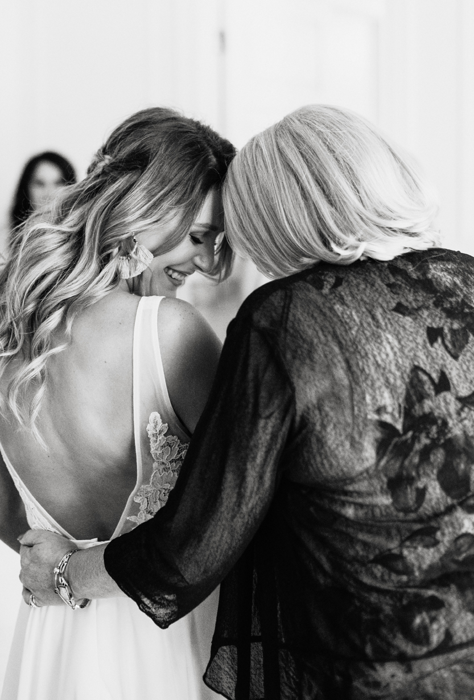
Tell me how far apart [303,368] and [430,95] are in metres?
2.96

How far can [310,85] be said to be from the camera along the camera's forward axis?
4077 mm

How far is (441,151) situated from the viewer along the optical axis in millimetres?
3629

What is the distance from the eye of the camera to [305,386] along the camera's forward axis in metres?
0.99

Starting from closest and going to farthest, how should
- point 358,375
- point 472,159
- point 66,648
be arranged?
point 358,375
point 66,648
point 472,159

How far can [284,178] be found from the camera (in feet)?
3.67

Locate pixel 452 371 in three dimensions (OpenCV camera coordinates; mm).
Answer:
(268, 26, 1021)

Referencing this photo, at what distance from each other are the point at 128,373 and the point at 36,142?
3.44 m

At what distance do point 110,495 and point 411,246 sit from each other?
62 centimetres

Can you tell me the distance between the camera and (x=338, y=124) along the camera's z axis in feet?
3.76

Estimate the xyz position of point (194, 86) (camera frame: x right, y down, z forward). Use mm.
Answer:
(-208, -1300, 4029)

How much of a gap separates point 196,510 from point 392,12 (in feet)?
10.4

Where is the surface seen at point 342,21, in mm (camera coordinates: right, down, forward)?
(545, -1696, 4226)

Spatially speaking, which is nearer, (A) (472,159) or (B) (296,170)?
(B) (296,170)

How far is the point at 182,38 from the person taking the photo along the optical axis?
4.05 meters

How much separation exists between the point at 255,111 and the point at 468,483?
3217mm

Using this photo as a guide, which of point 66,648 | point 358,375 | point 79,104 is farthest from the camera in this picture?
point 79,104

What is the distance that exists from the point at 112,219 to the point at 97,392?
0.94 ft

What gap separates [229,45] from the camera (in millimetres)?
3945

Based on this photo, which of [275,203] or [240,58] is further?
[240,58]

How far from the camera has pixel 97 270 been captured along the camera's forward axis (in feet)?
4.31

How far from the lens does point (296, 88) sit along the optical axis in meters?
4.03

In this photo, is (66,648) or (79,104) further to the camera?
(79,104)
